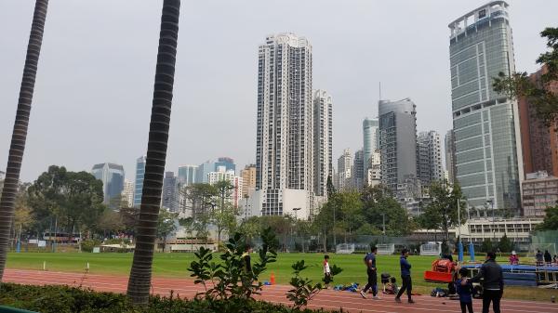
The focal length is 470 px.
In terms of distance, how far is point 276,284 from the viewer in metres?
21.8

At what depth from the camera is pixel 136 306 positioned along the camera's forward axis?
24.0ft

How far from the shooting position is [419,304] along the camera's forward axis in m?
15.5

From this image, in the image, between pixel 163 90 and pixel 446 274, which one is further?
pixel 446 274

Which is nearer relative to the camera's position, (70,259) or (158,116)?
(158,116)

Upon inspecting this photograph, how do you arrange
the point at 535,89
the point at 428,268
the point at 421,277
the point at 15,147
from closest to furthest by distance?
the point at 15,147, the point at 535,89, the point at 421,277, the point at 428,268

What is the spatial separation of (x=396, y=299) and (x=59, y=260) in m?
36.6

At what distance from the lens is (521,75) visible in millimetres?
19516

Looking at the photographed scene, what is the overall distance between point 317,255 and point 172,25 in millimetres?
57711

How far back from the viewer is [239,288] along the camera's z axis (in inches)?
223

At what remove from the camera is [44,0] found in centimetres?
1198

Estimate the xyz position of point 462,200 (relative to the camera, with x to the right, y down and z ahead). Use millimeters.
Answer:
(30224, 7193, 76562)

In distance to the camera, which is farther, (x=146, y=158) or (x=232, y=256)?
(x=146, y=158)

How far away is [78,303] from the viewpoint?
816 cm

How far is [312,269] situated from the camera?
3150 cm

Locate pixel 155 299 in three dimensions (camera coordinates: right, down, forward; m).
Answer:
(-2.23, 2.59, 8.41)

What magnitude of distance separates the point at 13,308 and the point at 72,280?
21.1 metres

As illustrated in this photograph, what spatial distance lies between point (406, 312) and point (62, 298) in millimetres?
9616

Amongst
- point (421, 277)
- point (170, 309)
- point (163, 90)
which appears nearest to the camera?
point (170, 309)

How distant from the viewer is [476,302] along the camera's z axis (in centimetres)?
1625

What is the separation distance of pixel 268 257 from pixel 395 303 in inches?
450

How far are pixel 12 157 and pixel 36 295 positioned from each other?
3.71 metres

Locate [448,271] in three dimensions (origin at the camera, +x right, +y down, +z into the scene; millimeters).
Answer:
(7894, 5364, 21641)
